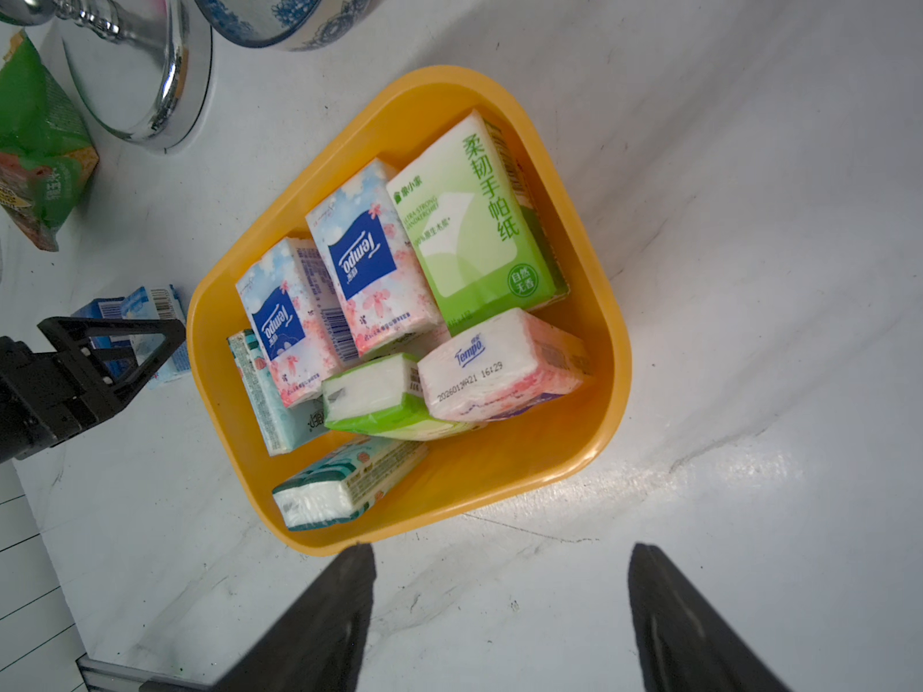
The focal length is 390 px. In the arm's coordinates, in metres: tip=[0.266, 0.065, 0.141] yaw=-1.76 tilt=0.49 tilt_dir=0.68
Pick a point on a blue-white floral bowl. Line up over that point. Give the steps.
Blue-white floral bowl: pixel (322, 22)
Going straight down, the gripper lands at: (564, 460)
Error right in the image ≈ -0.126 m
Error up in the image ≈ 0.178 m
Image right, in the arm's axes = (cos(yaw), sin(yaw)) = (cos(-1.76), sin(-1.76)) = (-0.188, -0.982)
Image up, in the arm's axes = (-sin(yaw), cos(yaw)) = (0.982, -0.188)
Move = error right × image right + error up × image up = -0.126 × (-0.188, -0.982) + 0.178 × (0.982, -0.188) = (0.198, 0.090) m
New position = tip + move = (0.266, 0.065) + (0.198, 0.090) = (0.464, 0.155) m
Distance to move = √(0.198² + 0.090²) = 0.217 m
Lined up to begin with (within 0.02 m)? 0.217 ≥ 0.02, so no
